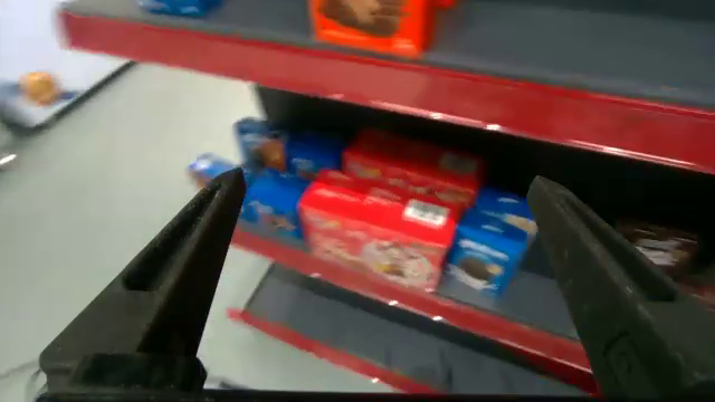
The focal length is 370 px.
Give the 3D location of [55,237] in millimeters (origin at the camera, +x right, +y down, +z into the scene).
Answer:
(-1162, 126, 1381)

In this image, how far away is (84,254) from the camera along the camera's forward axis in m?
1.325

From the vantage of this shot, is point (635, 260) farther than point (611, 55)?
No

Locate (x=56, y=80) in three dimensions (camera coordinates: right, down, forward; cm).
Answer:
(-162.9, -66.9, 194.4)

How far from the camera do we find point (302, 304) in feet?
3.718

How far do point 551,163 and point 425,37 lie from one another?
0.497m

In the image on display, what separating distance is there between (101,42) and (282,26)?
24.5 centimetres

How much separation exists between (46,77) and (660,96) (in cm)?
254.3

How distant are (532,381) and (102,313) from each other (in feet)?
3.702

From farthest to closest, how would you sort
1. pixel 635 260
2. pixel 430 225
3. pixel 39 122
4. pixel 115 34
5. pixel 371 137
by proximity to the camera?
pixel 39 122 > pixel 371 137 > pixel 430 225 > pixel 115 34 > pixel 635 260

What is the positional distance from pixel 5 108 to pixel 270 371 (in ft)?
6.551

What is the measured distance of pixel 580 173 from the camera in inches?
26.66

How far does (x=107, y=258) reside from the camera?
4.285 ft

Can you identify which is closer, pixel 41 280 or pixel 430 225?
pixel 430 225

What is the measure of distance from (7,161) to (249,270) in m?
1.610

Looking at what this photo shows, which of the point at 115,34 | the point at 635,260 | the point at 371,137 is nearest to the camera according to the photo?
the point at 635,260

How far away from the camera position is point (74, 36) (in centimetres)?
44.4

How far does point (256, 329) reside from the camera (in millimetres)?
1131

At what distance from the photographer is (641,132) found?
0.896 ft

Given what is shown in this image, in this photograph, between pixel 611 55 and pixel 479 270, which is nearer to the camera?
pixel 611 55

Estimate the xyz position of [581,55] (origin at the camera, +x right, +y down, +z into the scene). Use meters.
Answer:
(0.190, -0.127, 0.306)

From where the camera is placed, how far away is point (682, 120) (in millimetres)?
259

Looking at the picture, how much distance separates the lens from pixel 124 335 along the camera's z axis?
0.070 meters
